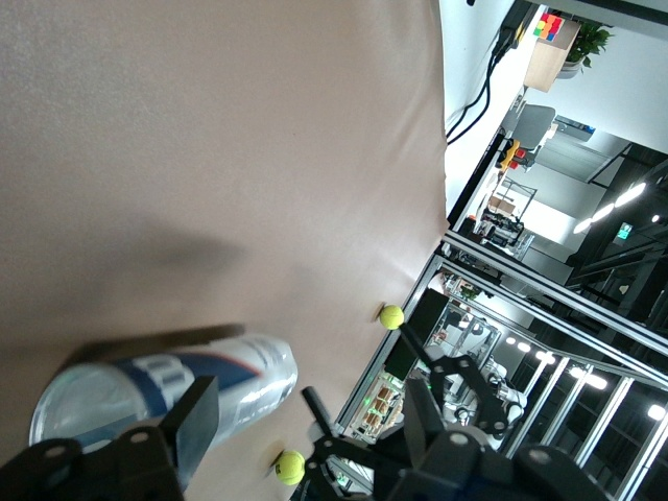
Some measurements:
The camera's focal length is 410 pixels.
Q1. depth from camera for pixel (390, 231)
I need it in cm.
A1. approximately 75.5 cm

Q2. how far pixel (43, 108) from pixel (21, 139)
I need it in cm.
A2. approximately 1.4 cm

Q3. Can you tell how far pixel (43, 108) is from the camera in cm?
A3. approximately 15.0 cm

Q4. Straight-line distance, pixel (186, 167) to pixel (149, 42) in cm?
A4. approximately 7.0 cm

Q5. Pixel (21, 139) vs pixel (221, 150): is the first one nearer the camera? Answer yes or no.
A5. yes

Q6. the depth at pixel (186, 167) in cm?
A6. approximately 22.8 cm

Q7. How far away from the viewer does pixel (56, 422) sit in cm?
A7. approximately 21.6 cm

Q8. How long would a straight line from pixel (221, 150) to pixel (56, 422) be in cm?
A8. approximately 17.6 cm

